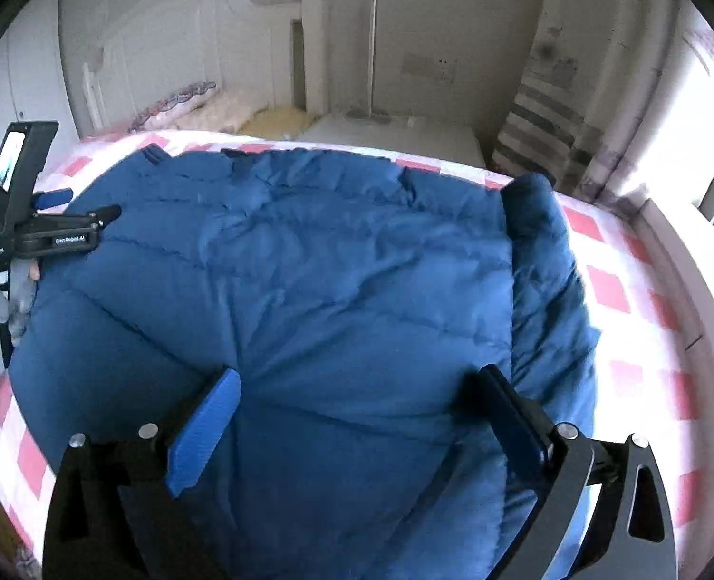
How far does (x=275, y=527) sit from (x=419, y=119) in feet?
3.40

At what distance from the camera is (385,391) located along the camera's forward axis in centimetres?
11.4

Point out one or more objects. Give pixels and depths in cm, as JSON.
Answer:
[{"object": "navy quilted puffer jacket", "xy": [310, 285], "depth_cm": 14.4}]

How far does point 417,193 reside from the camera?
0.20 meters

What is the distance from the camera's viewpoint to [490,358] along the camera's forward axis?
12.5cm

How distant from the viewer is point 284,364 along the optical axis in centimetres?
12.0

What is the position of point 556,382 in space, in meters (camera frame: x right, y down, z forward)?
(0.095, 0.044, 0.110)

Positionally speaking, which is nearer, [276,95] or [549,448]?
[549,448]

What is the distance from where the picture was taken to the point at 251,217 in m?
0.18

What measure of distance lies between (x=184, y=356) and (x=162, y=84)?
1517 mm

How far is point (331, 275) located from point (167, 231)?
0.438 feet

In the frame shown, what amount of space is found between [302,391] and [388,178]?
0.16m

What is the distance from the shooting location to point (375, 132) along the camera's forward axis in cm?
77.7

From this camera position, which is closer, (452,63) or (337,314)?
(337,314)

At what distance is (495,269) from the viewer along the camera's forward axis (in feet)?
0.51

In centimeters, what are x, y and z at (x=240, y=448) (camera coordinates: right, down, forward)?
(-4.7, 6.4, 9.9)

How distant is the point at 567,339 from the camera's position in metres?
0.12
